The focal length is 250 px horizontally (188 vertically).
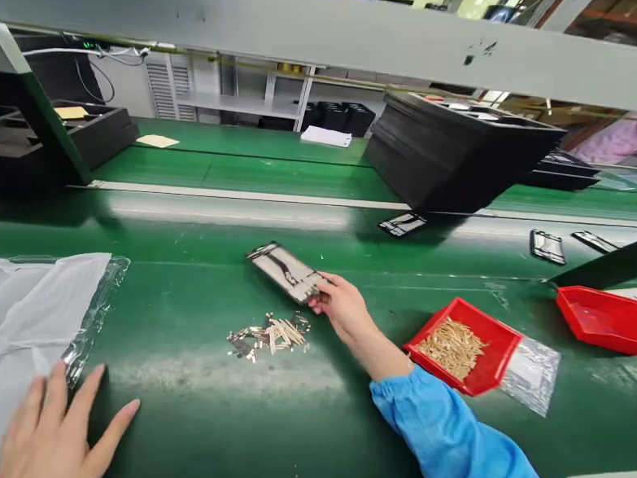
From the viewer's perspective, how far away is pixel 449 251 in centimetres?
71.2

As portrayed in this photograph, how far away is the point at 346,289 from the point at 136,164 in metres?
0.781

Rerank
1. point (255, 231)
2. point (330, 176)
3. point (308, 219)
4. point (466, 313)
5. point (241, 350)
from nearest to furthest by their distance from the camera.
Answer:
point (241, 350), point (466, 313), point (255, 231), point (308, 219), point (330, 176)

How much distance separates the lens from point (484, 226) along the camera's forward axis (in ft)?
2.838

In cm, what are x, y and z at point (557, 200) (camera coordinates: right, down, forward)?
(97.4, -21.7, 120.6)

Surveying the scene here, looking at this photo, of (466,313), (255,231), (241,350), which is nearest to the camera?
(241,350)

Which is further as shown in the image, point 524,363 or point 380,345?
point 524,363

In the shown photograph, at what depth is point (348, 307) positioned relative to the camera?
37.8 centimetres

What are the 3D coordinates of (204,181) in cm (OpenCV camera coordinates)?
(-33.4, -22.4, 69.3)

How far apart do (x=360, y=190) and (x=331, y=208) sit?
19.7 centimetres

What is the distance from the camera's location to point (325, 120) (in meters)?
2.249

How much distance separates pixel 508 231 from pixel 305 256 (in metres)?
0.683

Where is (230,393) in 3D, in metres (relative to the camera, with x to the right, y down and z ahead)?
(-0.119, 0.275, 0.335)

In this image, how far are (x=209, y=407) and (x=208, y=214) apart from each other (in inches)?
18.85

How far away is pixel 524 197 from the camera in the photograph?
1.148 metres

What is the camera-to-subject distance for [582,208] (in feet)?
3.908

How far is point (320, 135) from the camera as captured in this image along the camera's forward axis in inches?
45.32

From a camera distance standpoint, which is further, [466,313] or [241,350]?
[466,313]

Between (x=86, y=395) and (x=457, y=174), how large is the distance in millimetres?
912

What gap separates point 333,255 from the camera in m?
0.594

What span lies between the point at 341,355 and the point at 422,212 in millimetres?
607

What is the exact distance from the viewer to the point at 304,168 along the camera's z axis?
0.904m
